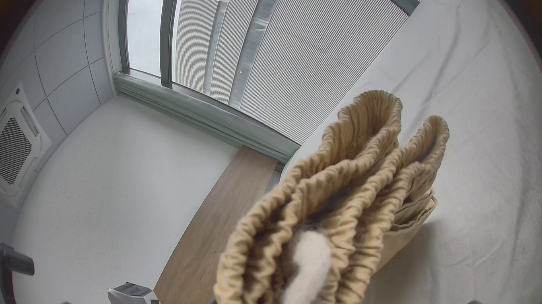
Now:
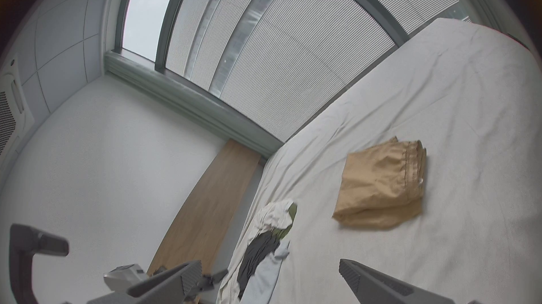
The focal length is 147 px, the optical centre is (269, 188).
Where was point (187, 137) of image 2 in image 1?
[198, 149]
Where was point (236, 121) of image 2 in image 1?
[247, 127]
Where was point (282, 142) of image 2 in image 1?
[299, 145]
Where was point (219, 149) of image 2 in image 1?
[232, 157]
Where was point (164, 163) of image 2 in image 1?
[175, 176]
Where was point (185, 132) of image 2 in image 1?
[197, 144]
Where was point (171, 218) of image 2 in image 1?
[181, 233]
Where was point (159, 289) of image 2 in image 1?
on the gripper
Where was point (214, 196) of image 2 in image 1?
[226, 210]
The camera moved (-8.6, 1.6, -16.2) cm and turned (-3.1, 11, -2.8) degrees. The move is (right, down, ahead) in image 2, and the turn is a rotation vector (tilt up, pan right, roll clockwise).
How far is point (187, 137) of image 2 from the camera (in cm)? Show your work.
Same point in image 1: (198, 149)
Lens distortion: too large to triangulate
Estimated depth ≈ 131.3 cm
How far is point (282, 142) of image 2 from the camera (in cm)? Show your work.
Same point in image 1: (299, 145)
Lens distortion: small
Corrected for the turn = (299, 145) rotated by (3.1, -11, 2.8) degrees = (273, 138)
Parallax in x = 273 − 282 = -9 px, too small to triangulate
Estimated depth ≈ 147.9 cm
